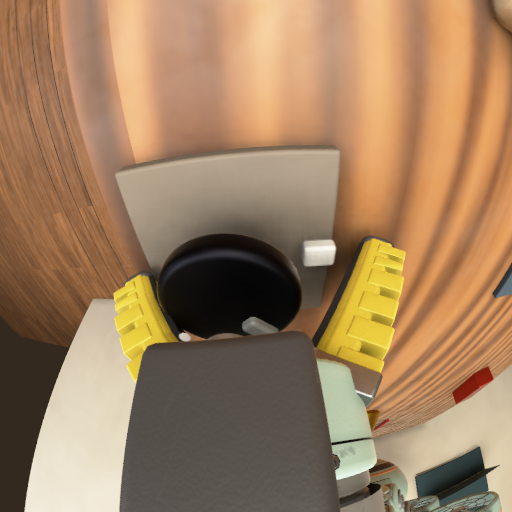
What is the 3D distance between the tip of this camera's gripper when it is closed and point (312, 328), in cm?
8.5

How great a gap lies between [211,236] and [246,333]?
4.9cm

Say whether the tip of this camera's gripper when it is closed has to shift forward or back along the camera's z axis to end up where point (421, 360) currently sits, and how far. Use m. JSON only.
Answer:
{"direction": "forward", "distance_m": 0.122}

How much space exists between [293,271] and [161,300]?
5.3 cm

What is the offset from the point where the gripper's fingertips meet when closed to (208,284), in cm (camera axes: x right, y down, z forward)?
(-1.7, -0.1, -4.3)

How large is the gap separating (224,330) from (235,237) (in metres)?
0.046

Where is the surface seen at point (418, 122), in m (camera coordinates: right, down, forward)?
(0.076, -0.062, 0.086)

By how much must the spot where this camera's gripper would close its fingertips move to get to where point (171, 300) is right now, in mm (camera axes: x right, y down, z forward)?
(-33, 7, -37)

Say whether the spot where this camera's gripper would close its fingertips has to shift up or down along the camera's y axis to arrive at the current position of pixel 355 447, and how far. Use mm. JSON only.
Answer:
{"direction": "down", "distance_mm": 36}

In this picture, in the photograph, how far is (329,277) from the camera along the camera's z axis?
149 mm

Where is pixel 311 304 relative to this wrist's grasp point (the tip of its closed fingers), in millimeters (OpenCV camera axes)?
(35, 20, 20)

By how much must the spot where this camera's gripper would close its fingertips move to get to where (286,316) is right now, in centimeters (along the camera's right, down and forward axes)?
(1.3, 1.4, -3.1)

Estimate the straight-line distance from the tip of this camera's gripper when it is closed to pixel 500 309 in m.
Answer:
0.316

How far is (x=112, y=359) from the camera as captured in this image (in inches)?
52.60

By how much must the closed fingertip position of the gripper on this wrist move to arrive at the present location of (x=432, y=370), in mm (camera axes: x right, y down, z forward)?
(277, 169, 157)

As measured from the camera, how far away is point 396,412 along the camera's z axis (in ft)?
1.563

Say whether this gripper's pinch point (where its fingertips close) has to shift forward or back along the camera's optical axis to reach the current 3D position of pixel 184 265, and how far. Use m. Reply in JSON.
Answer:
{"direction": "back", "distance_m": 0.049}

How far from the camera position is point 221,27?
0.065 m

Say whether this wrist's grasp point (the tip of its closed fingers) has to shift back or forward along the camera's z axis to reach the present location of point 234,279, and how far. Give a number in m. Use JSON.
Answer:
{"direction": "back", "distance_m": 0.045}

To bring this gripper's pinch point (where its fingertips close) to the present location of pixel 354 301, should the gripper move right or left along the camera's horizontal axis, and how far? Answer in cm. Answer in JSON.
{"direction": "right", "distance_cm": 3.7}
